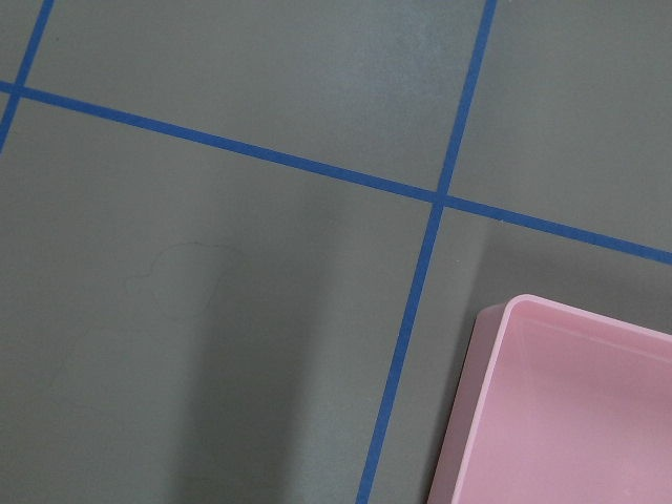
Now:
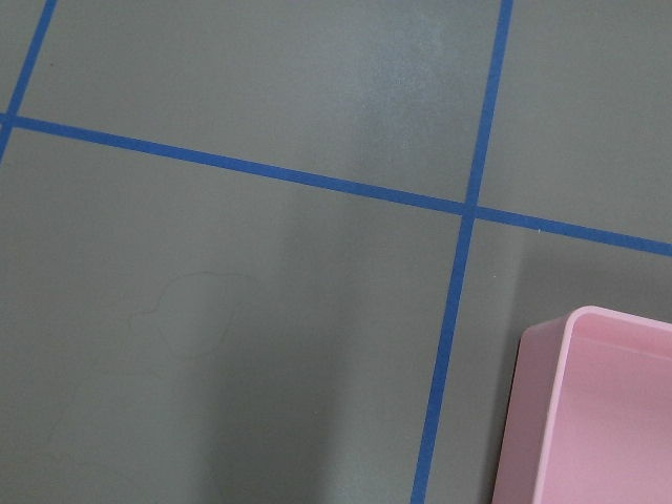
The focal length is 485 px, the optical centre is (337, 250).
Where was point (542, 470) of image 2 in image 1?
[473, 432]
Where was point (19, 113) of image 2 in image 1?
[26, 84]
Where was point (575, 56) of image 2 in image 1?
[551, 57]
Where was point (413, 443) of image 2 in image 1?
[373, 405]
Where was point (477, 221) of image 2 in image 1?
[446, 209]
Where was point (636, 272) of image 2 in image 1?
[587, 264]
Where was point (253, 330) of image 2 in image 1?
[236, 297]
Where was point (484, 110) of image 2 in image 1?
[461, 105]
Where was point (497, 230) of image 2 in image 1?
[463, 218]
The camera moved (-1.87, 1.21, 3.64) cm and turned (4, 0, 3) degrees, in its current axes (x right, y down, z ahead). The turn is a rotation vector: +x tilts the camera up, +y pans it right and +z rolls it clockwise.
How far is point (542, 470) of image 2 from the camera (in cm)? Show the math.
Same point in image 1: (473, 432)
Lens distortion: small
Corrected for the turn = (473, 432) rotated by (-4, 0, -3) degrees = (487, 464)
Shift in x = 487 − 542 = -55 px
Pixels from centre = 487 − 337 = 150 px
Depth = (focal length × move right − pixels from centre × move ahead) ÷ shift = (485 × (-1.87) − 150 × 3.64) ÷ (-55) = (-906.95 − 546) ÷ (-55) = -1452.95 ÷ (-55) = 26.4 cm
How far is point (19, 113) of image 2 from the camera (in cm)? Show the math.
Same point in image 1: (26, 84)
Lens distortion: small
Corrected for the turn = (26, 84) rotated by (-4, 0, -3) degrees = (25, 137)
Shift in y = 137 − 113 = 24 px
Pixels from centre = 137 − 250 = -113 px
Depth = (focal length × move down − pixels from centre × move ahead) ÷ shift = (485 × 1.21 − (-113) × 3.64) ÷ 24 = (586.85 − (-411.32)) ÷ 24 = 998.17 ÷ 24 = 41.6 cm
